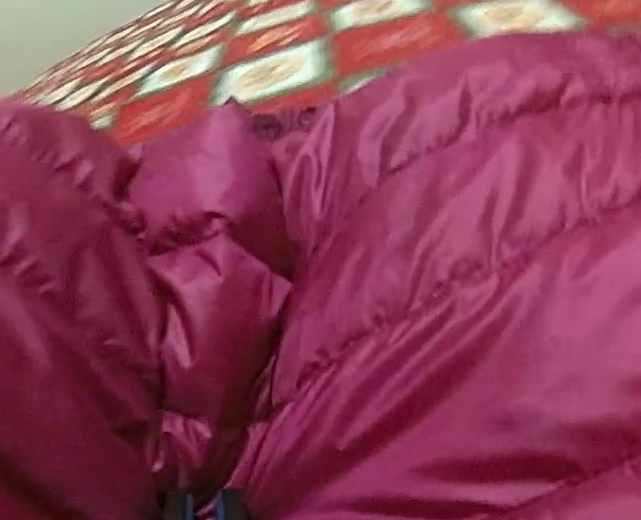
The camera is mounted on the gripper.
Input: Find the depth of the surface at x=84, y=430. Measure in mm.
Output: 91 mm
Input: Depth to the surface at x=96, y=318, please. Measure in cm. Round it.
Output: 11 cm
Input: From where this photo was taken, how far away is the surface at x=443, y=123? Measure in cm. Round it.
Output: 16 cm
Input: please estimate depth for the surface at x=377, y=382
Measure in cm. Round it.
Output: 11 cm
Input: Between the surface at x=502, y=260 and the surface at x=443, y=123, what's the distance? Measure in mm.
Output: 58 mm
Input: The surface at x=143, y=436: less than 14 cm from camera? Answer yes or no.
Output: Yes
